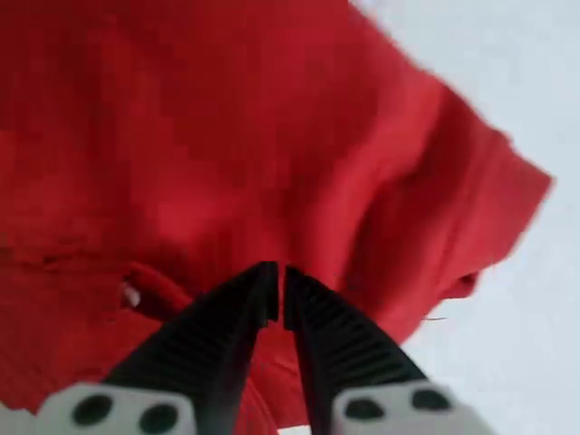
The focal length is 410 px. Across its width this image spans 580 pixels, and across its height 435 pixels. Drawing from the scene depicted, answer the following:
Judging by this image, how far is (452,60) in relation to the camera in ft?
0.535

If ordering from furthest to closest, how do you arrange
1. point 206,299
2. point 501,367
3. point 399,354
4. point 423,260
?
point 501,367
point 423,260
point 206,299
point 399,354

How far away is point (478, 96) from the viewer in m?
0.167

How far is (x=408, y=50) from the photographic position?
160mm

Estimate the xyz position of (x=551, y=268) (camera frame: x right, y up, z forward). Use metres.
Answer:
(0.114, -0.023, 0.185)

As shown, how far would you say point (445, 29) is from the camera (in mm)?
161

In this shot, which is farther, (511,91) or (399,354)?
(511,91)

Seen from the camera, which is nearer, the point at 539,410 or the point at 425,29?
the point at 425,29

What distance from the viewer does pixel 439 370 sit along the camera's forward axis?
18.6 centimetres

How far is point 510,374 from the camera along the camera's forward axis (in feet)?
0.629

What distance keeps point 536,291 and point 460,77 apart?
0.333 feet

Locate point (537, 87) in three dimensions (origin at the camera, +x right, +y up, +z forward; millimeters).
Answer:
(99, 54, 170)

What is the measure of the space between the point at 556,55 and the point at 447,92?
54 millimetres

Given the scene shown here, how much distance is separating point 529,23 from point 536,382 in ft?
0.528

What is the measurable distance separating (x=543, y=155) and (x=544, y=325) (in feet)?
0.257

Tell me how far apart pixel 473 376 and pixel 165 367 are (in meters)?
0.156

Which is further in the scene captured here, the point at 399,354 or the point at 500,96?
the point at 500,96

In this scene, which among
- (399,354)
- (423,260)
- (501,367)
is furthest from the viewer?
(501,367)

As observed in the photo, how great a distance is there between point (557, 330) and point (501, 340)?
0.093 feet

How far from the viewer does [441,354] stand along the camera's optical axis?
0.184 meters

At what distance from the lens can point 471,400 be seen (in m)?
0.191

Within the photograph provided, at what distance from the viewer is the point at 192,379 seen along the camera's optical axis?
3.24 inches

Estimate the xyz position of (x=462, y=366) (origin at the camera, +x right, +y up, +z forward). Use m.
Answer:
(0.075, -0.068, 0.187)
